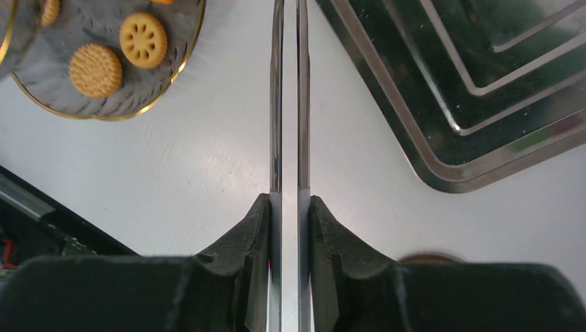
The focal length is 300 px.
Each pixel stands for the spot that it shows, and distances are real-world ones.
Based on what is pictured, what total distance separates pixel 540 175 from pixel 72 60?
41.1 centimetres

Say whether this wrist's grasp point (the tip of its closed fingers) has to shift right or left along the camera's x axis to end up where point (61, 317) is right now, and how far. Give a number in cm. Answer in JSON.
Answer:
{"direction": "left", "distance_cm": 2.2}

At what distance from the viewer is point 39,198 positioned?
359 millimetres

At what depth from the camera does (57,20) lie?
27.5 centimetres

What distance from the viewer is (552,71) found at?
0.208 metres

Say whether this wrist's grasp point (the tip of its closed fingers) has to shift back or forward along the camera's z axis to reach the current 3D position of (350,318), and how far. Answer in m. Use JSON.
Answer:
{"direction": "back", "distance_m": 0.096}

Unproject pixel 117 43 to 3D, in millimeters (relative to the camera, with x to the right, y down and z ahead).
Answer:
(-163, -112, 271)

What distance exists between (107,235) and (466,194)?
384mm

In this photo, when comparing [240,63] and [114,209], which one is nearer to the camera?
[240,63]

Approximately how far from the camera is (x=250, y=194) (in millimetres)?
291

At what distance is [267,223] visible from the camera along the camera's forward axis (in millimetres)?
106

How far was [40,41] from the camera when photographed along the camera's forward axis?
28.5 centimetres

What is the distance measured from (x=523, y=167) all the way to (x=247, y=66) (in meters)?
0.235

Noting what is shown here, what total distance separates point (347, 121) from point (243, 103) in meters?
0.093

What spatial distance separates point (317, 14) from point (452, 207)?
0.194 meters

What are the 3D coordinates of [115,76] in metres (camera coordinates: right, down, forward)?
(-0.163, -0.081, 0.267)

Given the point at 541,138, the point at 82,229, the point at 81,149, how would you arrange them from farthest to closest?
the point at 82,229 → the point at 81,149 → the point at 541,138

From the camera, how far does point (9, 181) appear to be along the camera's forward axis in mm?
359

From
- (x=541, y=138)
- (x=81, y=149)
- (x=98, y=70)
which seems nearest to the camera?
(x=541, y=138)

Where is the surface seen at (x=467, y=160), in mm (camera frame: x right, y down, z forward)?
(138, -5, 238)

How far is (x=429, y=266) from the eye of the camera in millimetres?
34

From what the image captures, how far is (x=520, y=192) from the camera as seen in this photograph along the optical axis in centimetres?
23.6

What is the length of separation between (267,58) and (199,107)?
0.259 ft

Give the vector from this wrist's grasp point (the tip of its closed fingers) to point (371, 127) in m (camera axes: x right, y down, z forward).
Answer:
(0.065, -0.049, 0.098)

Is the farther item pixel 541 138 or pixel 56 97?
pixel 56 97

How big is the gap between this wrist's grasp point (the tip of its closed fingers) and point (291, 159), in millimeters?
123

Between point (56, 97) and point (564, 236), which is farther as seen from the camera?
point (56, 97)
